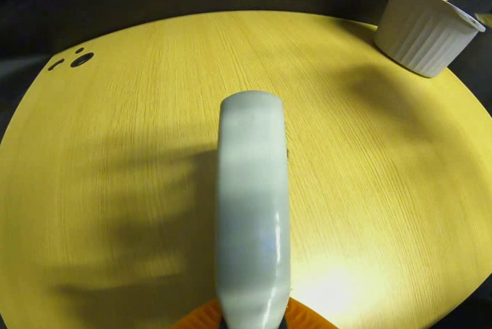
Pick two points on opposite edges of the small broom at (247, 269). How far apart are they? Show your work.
Physical size ≈ 3.6 cm
Endpoints: (216, 269), (290, 269)
Size in the image = 290 − 216 = 74 px
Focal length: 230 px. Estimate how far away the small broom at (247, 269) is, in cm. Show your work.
Depth = focal length × physical size / size in the image = 230 × 3.6 / 74 = 11.2 cm
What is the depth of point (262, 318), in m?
0.097
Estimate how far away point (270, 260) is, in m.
0.102
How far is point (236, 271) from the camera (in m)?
0.102
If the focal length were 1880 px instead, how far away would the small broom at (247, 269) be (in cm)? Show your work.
Depth = focal length × physical size / size in the image = 1880 × 3.6 / 74 = 91.5 cm
